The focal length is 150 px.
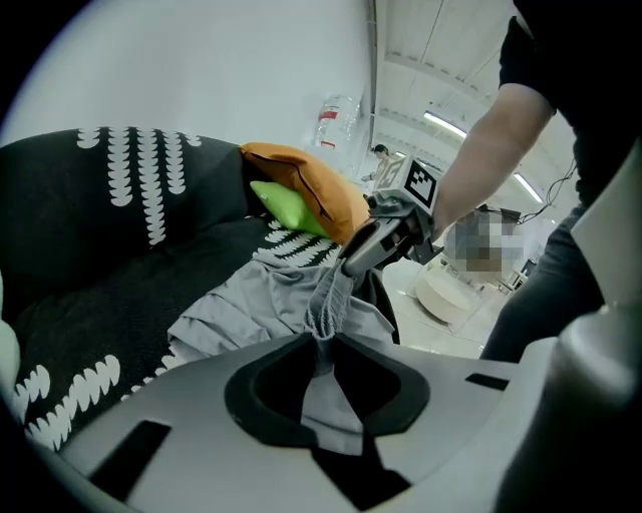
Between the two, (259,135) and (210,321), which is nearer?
(210,321)

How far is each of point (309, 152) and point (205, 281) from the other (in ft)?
3.684

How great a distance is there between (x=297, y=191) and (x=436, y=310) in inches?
44.83

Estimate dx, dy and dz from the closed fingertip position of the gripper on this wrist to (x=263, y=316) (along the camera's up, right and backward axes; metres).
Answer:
(-0.024, -0.087, -0.076)

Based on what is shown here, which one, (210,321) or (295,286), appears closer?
(210,321)

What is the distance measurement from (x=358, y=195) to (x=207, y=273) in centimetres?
42.8

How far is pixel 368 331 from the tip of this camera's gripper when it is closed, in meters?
0.136

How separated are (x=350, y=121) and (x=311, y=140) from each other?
338 millimetres

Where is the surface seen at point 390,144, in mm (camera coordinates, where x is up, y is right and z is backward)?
(3845, 2294, -4195)

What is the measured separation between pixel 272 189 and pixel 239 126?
0.300 m

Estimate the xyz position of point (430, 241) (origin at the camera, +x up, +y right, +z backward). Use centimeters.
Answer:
(2.6, 17.4, -21.5)

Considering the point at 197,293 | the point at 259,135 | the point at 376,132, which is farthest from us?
the point at 376,132

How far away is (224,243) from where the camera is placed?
0.337m

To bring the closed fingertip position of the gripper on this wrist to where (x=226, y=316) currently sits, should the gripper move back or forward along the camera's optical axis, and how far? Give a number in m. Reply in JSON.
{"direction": "forward", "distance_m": 0.052}

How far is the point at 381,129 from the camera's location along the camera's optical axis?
3.584m

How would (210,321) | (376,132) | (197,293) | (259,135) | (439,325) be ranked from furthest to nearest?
1. (376,132)
2. (439,325)
3. (259,135)
4. (197,293)
5. (210,321)

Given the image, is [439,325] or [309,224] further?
[439,325]

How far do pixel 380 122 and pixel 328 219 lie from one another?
4.827 metres

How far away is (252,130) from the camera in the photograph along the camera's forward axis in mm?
489

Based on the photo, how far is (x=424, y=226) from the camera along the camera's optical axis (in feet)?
0.600

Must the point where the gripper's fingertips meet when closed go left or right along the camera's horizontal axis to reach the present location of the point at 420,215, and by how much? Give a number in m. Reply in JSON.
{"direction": "right", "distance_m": 0.123}

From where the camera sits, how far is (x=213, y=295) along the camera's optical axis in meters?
0.188

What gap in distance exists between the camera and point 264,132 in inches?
21.92

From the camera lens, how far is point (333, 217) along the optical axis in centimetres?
36.3

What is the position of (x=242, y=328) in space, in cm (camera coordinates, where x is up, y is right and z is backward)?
(-7.9, -9.0, -15.0)

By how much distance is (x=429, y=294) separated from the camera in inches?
37.07

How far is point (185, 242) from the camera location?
11.83 inches
